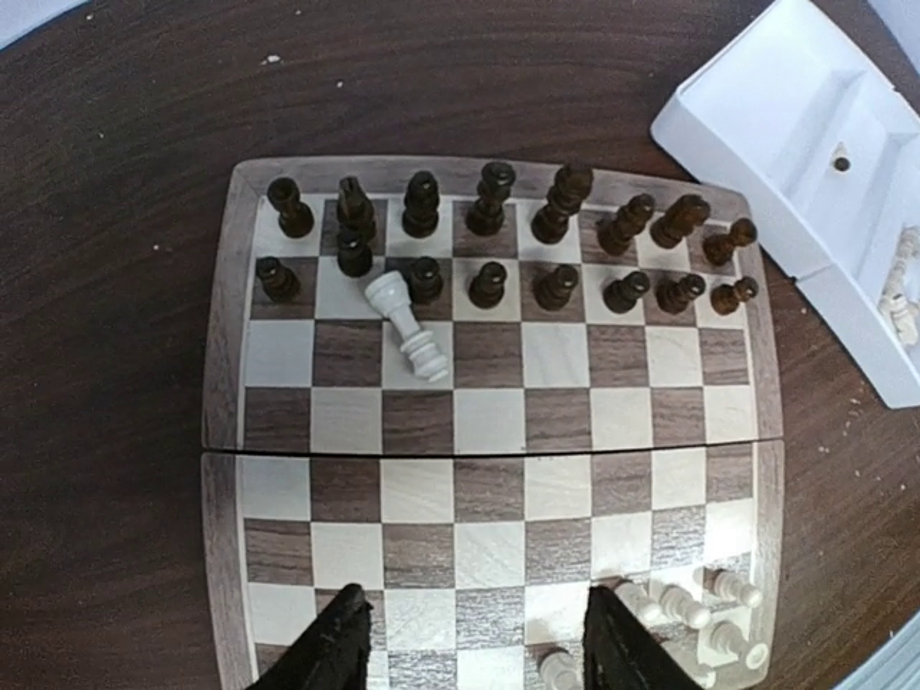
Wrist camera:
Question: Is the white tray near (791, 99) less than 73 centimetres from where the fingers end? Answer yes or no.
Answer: yes

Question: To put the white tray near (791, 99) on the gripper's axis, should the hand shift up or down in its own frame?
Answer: up

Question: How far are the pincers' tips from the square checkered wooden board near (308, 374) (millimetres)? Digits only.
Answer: 137

